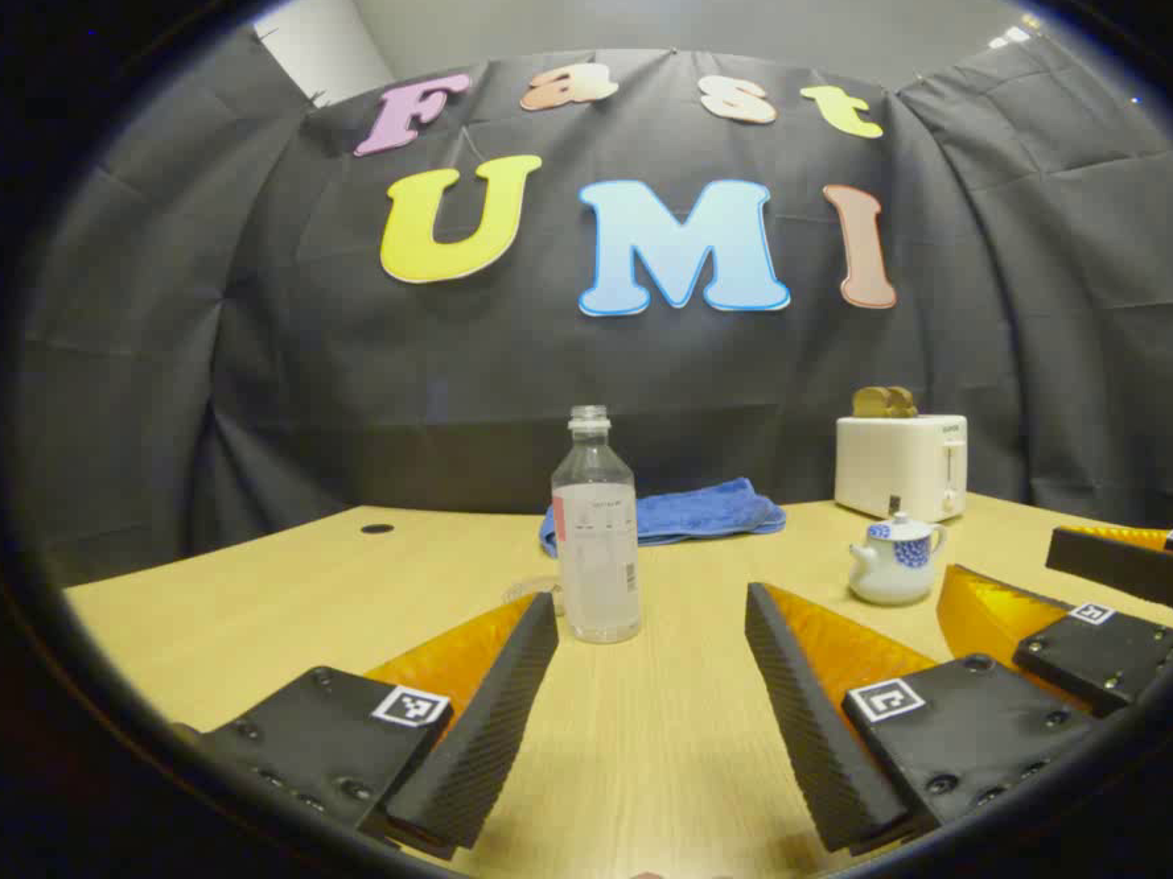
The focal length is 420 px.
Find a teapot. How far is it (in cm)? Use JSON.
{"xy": [893, 573], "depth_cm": 30.8}
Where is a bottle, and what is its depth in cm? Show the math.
Pixel: (593, 498)
Endpoints: (554, 526), (635, 521)
Span in pixels = √((635 - 554)² + (526 - 521)²) = 81 px
True span ≈ 6.3 cm
Depth = focal length × true span / span in pixels = 420 × 6.3 / 81 = 32.7 cm
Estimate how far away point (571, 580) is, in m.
0.313
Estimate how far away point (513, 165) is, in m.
0.730
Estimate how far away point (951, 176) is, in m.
0.763
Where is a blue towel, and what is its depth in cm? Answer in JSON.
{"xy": [717, 511], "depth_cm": 59.9}
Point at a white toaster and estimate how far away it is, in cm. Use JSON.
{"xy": [898, 452], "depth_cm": 51.2}
